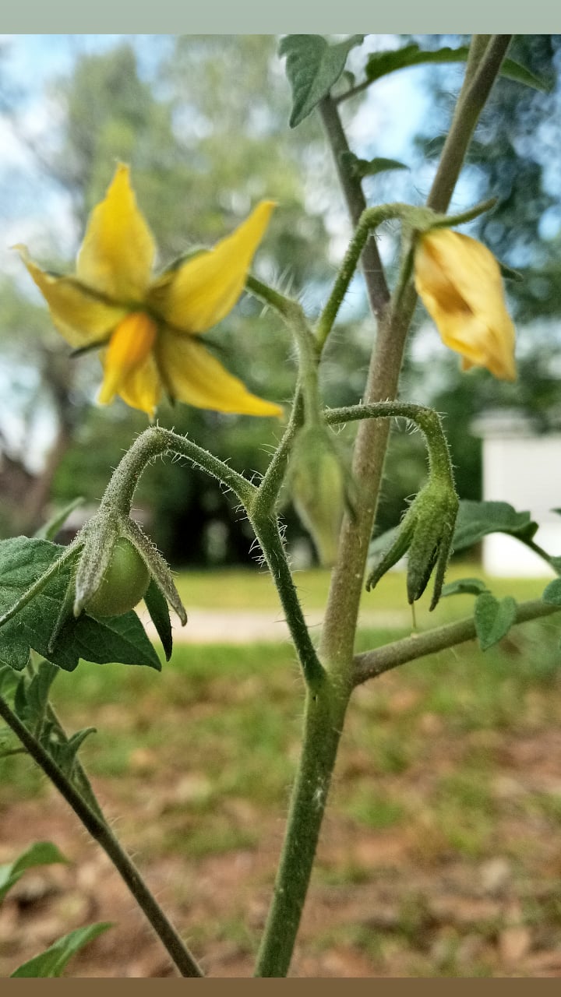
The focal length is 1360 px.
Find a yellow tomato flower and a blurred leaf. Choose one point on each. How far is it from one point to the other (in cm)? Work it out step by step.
Yellow tomato flower: at (153, 307), depth ~ 12.4 cm
Blurred leaf: at (439, 56), depth ~ 17.1 cm
Gap in the image plane ~ 4.9 cm
Depth gap = 17.1 - 12.4 = 4.7 cm
Total distance = sqrt(gap in the image plane**2 + depth gap**2) = sqrt(4.9**2 + 4.7**2) = 6.8 cm
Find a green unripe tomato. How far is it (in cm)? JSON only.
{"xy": [120, 583], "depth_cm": 13.2}
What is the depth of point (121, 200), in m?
0.118
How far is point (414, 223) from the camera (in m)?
0.126
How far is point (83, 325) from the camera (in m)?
0.124
